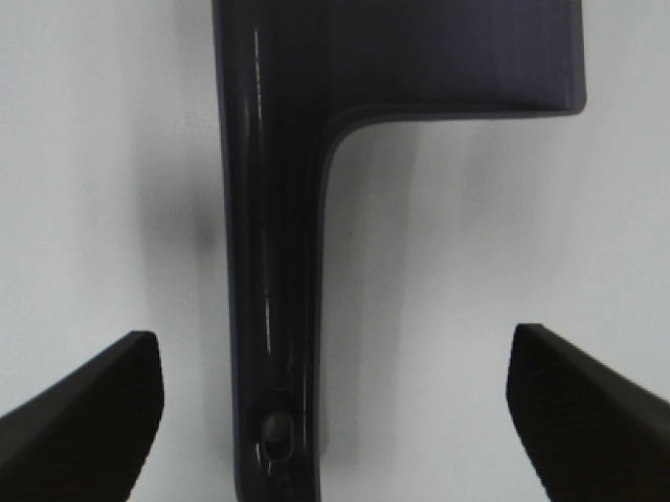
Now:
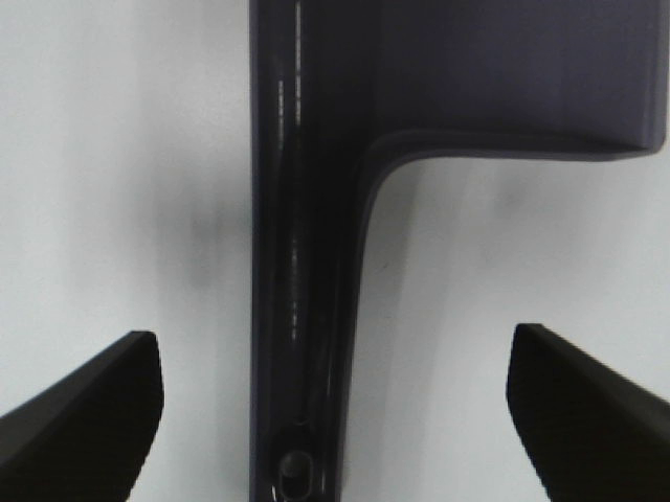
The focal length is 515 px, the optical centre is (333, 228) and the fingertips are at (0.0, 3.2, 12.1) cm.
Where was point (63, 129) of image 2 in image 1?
[62, 127]
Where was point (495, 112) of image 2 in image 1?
[437, 86]
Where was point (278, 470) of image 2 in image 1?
[262, 432]
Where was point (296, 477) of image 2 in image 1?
[279, 442]
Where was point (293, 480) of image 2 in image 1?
[276, 444]
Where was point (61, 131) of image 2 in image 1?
[60, 130]
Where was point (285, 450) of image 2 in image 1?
[267, 412]
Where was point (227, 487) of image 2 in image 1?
[220, 466]
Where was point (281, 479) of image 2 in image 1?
[264, 443]
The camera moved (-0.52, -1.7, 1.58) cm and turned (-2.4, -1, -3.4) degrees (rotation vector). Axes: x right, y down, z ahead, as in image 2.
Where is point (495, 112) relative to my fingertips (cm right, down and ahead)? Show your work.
In image 1: (437, 86)
Lens distortion: small
Corrected for the turn = (437, 86) rotated by (2.4, 1, 3.4) degrees = (457, 69)
Disparity in y = 69 - 112 = -43 px
Pixels from centre = 69 - 228 = -159 px
Depth = (focal length * move down - pixels from centre * move ahead) / disparity = (515 * (-1.7) - (-159) * 1.58) / (-43) = (-875.5 - (-251.22)) / (-43) = -624.28 / (-43) = 14.5 cm
Right of the camera = (x - centre x) * depth / focal length = (495 - 333) * 14.5 / 515 = 4.6 cm
Down from the camera = (y - centre y) * depth / focal length = (112 - 228) * 14.5 / 515 = -3.3 cm
From the fingertips = (right, down, depth) - fingertips = (4.6, -3.3, 14.5) - (0.0, 3.2, 12.1) = (4.6, -6.5, 2.4) cm
Between the fingers? no
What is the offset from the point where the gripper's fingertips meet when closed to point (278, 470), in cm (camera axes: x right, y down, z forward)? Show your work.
In image 1: (262, 432)
Lens distortion: small
Corrected for the turn = (262, 432) rotated by (2.4, 1, 3.4) degrees = (261, 403)
Disparity in y = 403 - 470 = -67 px
Pixels from centre = 403 - 228 = 175 px
Depth = (focal length * move down - pixels from centre * move ahead) / disparity = (515 * (-1.7) - 175 * 1.58) / (-67) = (-875.5 - 276.5) / (-67) = -1152 / (-67) = 17.2 cm
Right of the camera = (x - centre x) * depth / focal length = (278 - 333) * 17.2 / 515 = -1.8 cm
Down from the camera = (y - centre y) * depth / focal length = (470 - 228) * 17.2 / 515 = 8.1 cm
From the fingertips = (right, down, depth) - fingertips = (-1.8, 8.1, 17.2) - (0.0, 3.2, 12.1) = (-1.8, 4.9, 5.1) cm
Between the fingers? no
